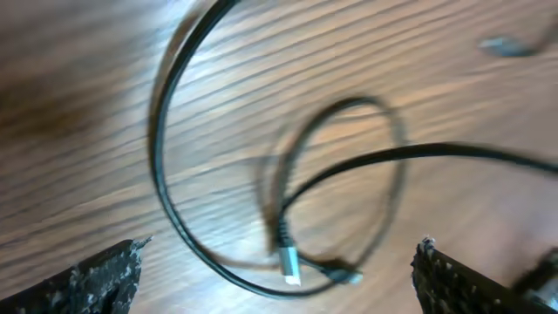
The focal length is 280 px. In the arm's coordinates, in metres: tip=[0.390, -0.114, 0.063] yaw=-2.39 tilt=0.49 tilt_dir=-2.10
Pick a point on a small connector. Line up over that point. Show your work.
Small connector: pixel (288, 251)
Going straight down, the gripper lands at: (217, 178)
Offset right in the picture ≈ 0.044 m
Offset up in the picture ≈ -0.060 m
Picture right, in the arm's axes = (cos(yaw), sin(yaw)) = (cos(-2.39), sin(-2.39)) = (-0.731, -0.683)
Picture up, in the arm's axes = (-sin(yaw), cos(yaw)) = (0.683, -0.731)
Move = offset right × picture right + offset up × picture up = 0.044 × (-0.731, -0.683) + (-0.060) × (0.683, -0.731) = (-0.073, 0.014) m
New position = tip + move = (0.390, -0.114) + (-0.073, 0.014) = (0.317, -0.100) m
Distance to move = √((-0.073)² + 0.014²) = 0.074 m
Lined up already (within 0.02 m)? 0.074 ≥ 0.02, so no
